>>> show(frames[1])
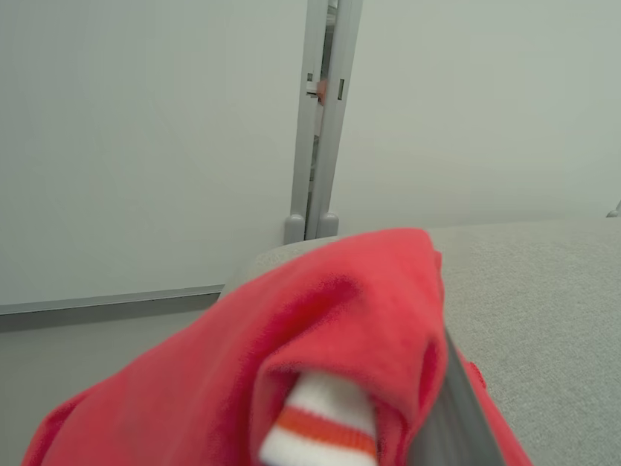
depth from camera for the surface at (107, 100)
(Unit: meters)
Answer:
Approximately 0.565 m.
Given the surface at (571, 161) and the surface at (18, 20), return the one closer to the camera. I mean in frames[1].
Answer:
The surface at (18, 20).
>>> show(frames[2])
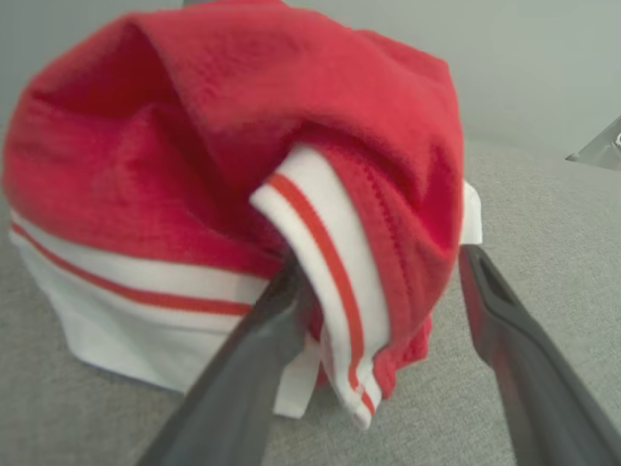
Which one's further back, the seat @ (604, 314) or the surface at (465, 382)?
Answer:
The seat @ (604, 314).
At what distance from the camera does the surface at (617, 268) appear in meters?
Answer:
Approximately 0.295 m.
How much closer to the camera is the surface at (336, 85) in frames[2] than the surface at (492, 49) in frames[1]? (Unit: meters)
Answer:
0.561 m.
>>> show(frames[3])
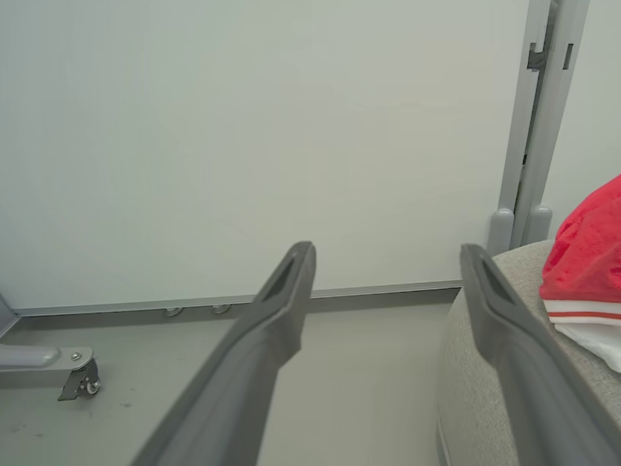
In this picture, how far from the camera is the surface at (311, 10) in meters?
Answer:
Approximately 0.468 m.
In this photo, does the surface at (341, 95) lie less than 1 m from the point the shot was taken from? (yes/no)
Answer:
Yes.
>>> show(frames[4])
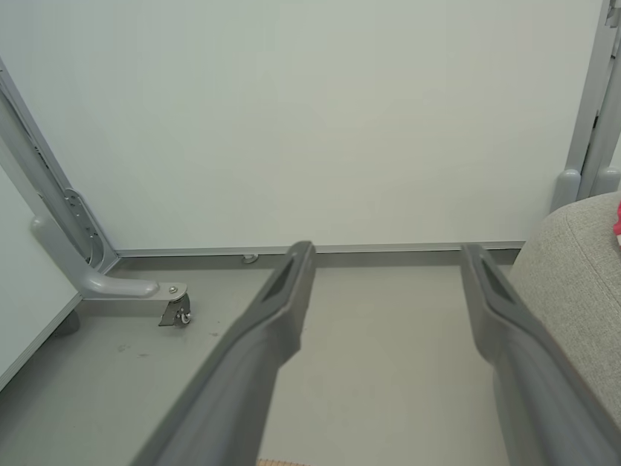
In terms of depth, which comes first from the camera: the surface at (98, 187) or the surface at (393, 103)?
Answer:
The surface at (393, 103).
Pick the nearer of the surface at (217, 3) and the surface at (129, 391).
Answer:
The surface at (217, 3).
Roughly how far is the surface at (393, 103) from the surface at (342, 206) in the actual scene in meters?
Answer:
Approximately 0.222 m.
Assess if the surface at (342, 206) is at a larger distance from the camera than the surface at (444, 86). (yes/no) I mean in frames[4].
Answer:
Yes.
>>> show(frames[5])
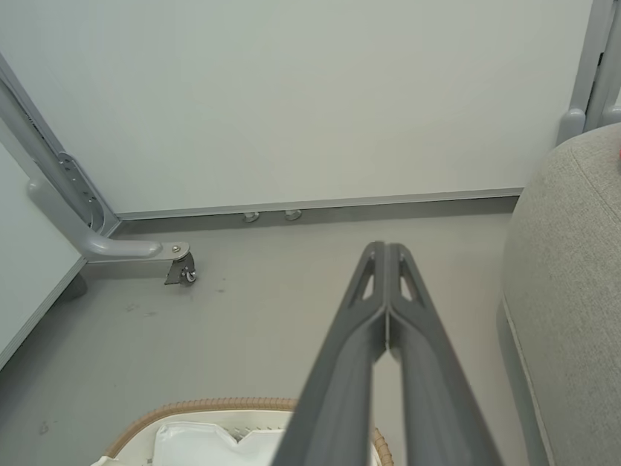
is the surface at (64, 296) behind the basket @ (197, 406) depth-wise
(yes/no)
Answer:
Yes.
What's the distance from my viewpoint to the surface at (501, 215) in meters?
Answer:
Approximately 0.721 m.
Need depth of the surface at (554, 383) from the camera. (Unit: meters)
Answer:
Approximately 0.291 m.
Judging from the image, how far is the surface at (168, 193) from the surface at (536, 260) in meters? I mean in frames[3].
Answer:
Approximately 0.551 m.
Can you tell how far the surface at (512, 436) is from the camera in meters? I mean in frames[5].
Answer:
Approximately 0.432 m.
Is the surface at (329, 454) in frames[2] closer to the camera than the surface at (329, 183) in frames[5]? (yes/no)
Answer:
Yes.
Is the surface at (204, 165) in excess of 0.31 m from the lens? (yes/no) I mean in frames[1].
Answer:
Yes.
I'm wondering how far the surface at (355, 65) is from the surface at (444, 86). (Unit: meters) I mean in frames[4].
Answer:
Approximately 0.144 m.
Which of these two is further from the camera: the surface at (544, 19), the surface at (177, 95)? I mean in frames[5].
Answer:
The surface at (177, 95).
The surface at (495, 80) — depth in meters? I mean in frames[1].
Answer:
Approximately 0.676 m.
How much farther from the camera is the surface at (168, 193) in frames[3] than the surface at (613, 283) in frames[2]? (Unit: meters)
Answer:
0.357 m.
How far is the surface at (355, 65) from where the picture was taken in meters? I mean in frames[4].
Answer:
Approximately 0.553 m.
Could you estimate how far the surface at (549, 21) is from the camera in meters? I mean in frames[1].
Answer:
Approximately 0.626 m.
